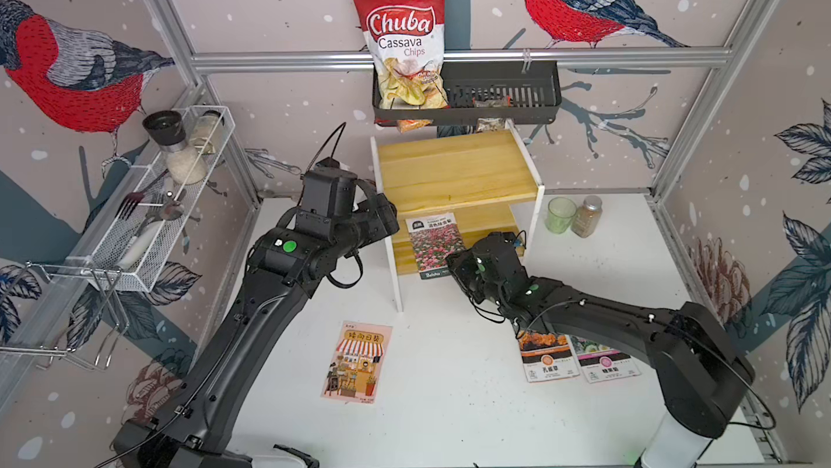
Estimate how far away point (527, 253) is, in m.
0.895
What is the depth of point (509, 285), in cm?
68.6
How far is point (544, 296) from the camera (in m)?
0.647
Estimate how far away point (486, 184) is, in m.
0.789
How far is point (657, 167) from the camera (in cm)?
123.3
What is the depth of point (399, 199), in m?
0.763
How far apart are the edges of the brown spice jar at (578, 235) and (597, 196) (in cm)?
11.4
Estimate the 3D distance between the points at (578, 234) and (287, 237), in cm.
83.6
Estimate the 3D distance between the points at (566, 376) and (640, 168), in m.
0.683
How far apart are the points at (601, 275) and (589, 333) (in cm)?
53.1
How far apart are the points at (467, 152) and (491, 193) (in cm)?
12.4
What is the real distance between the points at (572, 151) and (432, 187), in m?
0.590
